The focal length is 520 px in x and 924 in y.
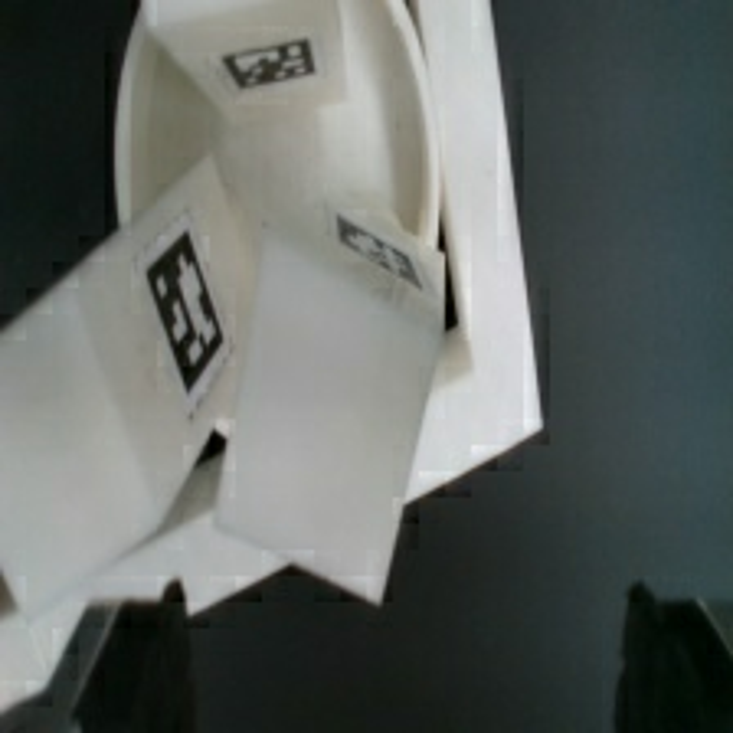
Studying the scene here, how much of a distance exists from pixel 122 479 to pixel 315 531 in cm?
4.5

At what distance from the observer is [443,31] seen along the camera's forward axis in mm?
155

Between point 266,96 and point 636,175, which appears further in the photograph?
point 636,175

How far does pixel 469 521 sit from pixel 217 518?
0.456 ft

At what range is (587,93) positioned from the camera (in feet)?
0.619

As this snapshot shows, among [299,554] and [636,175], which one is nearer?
[299,554]

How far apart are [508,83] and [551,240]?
0.038m

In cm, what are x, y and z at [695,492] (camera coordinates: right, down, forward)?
(13.7, 3.2, 22.0)

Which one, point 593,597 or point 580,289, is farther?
point 593,597

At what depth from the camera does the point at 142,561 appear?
18.6 cm

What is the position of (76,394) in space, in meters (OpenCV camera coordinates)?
(-0.064, 0.004, 0.112)

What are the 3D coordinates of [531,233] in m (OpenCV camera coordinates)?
(0.061, -0.027, 0.198)

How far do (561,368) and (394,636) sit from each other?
0.317 ft

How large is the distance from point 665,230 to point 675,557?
0.273 feet

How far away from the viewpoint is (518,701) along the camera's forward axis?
238mm

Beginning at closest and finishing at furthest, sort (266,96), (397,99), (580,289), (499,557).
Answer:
(266,96) < (397,99) < (580,289) < (499,557)

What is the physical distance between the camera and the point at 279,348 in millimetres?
97

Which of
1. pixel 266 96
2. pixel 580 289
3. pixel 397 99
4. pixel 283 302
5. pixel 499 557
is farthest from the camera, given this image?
pixel 499 557

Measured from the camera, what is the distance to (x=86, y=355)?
111mm

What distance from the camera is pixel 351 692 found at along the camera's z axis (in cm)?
23.5

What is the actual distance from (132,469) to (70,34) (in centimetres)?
11.4

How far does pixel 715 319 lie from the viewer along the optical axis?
206mm

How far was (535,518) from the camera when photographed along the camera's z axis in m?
0.221
